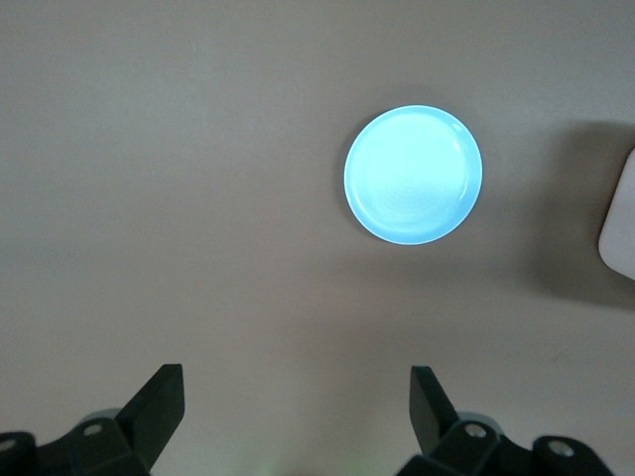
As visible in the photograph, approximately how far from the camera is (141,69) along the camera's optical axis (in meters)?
0.506

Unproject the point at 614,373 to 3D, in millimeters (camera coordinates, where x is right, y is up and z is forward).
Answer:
(464, -207, 602)

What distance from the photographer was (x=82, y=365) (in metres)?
0.603

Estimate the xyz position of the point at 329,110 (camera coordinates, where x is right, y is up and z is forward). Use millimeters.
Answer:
(12, 178, 517)

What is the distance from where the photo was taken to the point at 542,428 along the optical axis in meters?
0.626

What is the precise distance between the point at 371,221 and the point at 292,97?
19.9 cm

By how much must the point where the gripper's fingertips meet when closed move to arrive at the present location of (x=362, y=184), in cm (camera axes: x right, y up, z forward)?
(6.8, 14.2, 36.9)

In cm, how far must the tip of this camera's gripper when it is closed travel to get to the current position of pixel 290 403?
49.5

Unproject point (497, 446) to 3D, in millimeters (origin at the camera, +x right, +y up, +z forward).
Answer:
(46, -53, 98)

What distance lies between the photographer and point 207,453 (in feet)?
2.099

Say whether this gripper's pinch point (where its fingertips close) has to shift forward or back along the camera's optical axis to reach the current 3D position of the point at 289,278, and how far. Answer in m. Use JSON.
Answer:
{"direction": "forward", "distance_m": 0.405}

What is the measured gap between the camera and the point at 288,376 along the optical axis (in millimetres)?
606

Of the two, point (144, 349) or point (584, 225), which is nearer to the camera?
point (584, 225)

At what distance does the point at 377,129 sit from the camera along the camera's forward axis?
513 millimetres

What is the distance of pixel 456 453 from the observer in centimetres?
9.5

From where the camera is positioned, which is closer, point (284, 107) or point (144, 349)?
point (284, 107)

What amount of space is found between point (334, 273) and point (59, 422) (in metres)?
0.521

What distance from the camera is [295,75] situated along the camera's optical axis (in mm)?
507

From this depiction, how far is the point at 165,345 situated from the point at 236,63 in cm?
42.7

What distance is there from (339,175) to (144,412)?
1.476ft

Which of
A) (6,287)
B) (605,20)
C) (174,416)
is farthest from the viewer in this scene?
(6,287)

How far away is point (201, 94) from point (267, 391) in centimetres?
45.3

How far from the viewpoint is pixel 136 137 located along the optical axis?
525mm

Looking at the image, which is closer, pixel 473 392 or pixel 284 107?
pixel 284 107

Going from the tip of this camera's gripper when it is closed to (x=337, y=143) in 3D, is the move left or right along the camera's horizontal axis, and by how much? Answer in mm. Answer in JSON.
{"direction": "right", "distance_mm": 34}

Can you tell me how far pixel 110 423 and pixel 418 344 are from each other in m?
0.538

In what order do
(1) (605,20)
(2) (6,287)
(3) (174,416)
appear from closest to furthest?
(3) (174,416), (1) (605,20), (2) (6,287)
